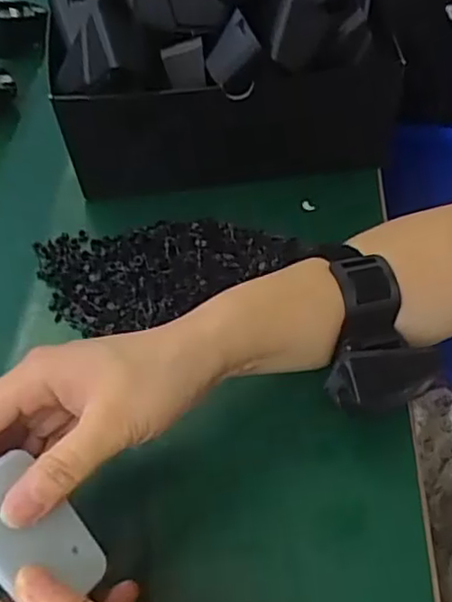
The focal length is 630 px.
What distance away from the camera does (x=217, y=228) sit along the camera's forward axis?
17.85 inches

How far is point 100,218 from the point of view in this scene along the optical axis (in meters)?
0.508

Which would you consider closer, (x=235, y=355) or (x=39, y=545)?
(x=39, y=545)

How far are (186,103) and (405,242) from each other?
0.176 meters

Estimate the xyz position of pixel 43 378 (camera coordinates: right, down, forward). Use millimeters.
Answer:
(-78, 34, 282)

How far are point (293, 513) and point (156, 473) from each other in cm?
8.2

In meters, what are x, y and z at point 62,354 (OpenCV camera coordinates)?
(-0.072, 0.024, 0.288)

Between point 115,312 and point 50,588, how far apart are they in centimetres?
19.3

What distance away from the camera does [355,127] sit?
0.466m

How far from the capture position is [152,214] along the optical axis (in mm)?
512

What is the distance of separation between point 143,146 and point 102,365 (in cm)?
22.7

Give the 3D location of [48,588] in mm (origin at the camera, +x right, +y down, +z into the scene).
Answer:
(-71, 115, 253)

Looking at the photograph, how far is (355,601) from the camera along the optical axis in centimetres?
30.0

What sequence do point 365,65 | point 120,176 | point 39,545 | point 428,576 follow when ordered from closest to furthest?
1. point 39,545
2. point 428,576
3. point 365,65
4. point 120,176

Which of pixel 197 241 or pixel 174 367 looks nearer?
pixel 174 367

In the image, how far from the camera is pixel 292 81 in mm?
428

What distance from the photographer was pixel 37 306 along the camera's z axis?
430 mm

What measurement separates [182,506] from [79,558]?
80mm

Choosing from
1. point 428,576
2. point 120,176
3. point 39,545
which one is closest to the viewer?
point 39,545

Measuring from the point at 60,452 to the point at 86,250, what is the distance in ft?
0.693

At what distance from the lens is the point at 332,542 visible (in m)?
0.321

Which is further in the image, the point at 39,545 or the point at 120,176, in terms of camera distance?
the point at 120,176

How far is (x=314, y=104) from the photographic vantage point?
0.446m
